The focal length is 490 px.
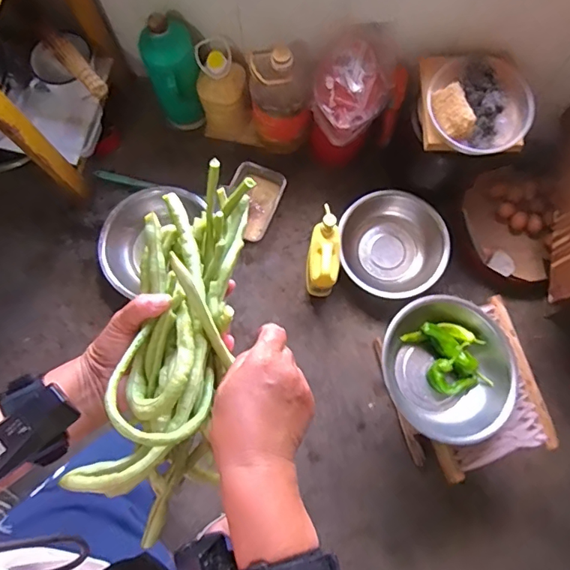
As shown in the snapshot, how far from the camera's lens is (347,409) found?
3.883 feet

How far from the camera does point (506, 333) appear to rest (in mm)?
1012

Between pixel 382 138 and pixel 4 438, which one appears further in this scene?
pixel 382 138

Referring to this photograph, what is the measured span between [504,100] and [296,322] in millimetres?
663

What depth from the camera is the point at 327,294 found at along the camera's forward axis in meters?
1.224

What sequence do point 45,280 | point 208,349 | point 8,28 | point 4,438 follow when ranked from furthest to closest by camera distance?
point 45,280, point 8,28, point 208,349, point 4,438

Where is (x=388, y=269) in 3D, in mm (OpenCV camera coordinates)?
(271, -40, 1280)

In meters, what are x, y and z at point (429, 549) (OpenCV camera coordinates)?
(0.327, 0.599, 1.103)

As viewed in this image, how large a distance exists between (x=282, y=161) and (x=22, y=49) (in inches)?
25.77

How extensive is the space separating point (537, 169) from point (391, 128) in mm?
400

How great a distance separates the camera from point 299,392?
14.67 inches

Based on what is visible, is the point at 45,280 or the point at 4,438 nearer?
the point at 4,438

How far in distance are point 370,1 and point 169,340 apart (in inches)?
36.45

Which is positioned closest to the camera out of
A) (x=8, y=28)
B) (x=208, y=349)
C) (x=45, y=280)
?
(x=208, y=349)

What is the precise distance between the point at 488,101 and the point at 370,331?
59.3 centimetres

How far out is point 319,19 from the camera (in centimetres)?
107.7

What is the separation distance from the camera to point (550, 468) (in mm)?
1190

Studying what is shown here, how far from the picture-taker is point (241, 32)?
3.706ft

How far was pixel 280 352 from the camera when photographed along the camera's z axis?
0.386 meters

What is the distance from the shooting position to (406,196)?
1185 millimetres

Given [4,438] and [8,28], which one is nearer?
[4,438]

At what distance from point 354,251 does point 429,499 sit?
0.626 metres

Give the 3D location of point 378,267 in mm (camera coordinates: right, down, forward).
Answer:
(246, -46, 1281)
